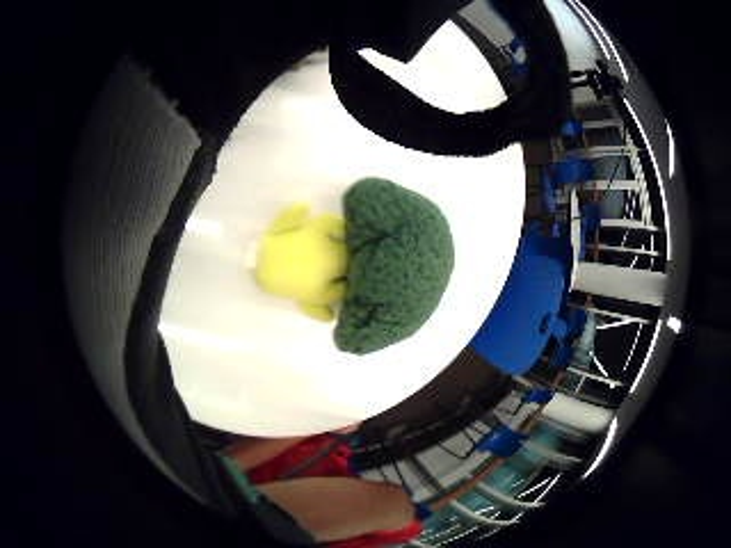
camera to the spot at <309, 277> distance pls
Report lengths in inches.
It's roughly 5.1 inches from the lens.
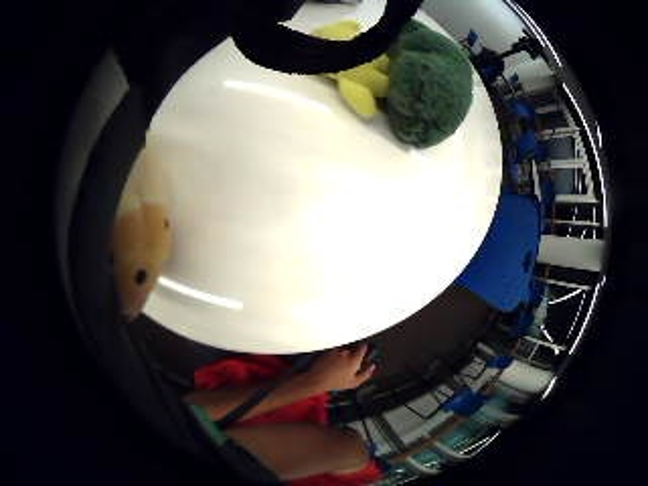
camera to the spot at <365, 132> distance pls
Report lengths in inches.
It's roughly 4.7 inches from the lens.
